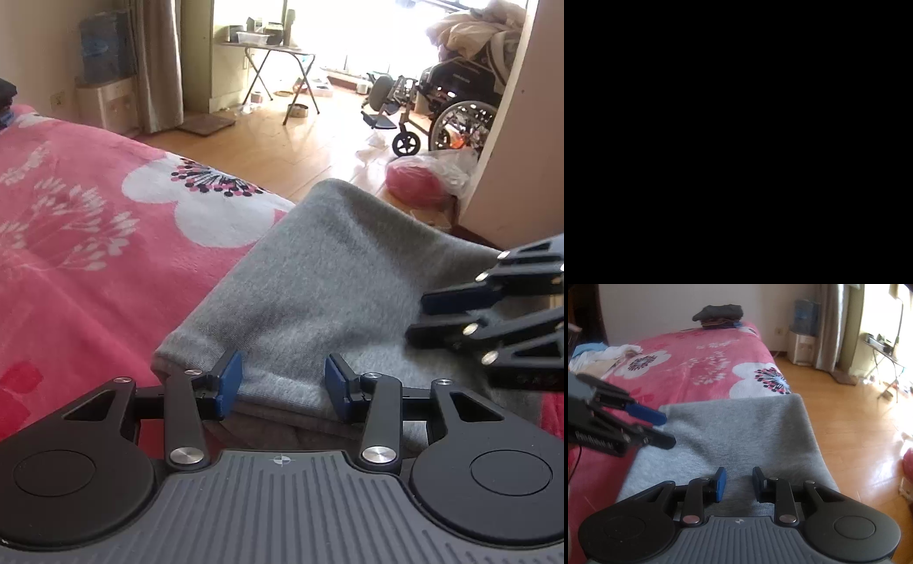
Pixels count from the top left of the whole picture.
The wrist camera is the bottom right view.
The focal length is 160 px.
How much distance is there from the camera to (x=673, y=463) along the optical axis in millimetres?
136

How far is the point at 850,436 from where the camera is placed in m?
0.88

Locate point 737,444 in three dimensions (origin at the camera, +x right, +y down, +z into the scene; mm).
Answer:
(-3, 20, 161)

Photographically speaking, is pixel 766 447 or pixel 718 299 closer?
pixel 766 447

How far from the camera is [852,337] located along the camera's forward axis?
48.99 inches

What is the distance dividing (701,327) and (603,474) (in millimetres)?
1024

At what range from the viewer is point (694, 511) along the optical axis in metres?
0.06

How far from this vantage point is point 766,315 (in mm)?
1455

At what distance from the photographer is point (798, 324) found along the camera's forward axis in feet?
4.46

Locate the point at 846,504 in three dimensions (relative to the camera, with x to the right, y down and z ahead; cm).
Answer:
(5.0, 3.7, 5.9)

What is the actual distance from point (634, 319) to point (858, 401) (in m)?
2.45

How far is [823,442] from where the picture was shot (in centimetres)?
84.7

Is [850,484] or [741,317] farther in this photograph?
[741,317]

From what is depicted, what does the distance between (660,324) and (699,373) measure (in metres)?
1.61

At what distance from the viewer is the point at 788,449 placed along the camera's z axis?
0.494 ft

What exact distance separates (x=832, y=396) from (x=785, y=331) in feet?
2.99

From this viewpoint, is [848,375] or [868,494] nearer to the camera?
[868,494]
